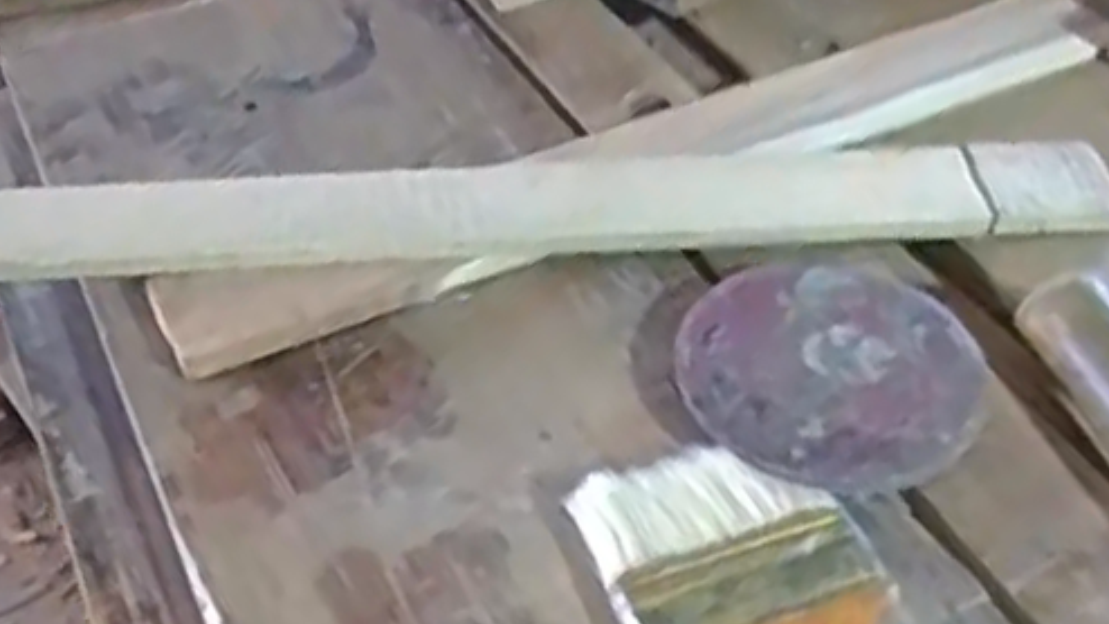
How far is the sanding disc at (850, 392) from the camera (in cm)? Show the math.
Endpoints: (674, 377), (988, 377)
True size ≈ 10.1 cm
Apparent size = 988 - 674 = 314 px
Focal length ≈ 1330 px
Distance = focal length × true size / apparent size = 1330 × 10.1 / 314 = 42.8 cm
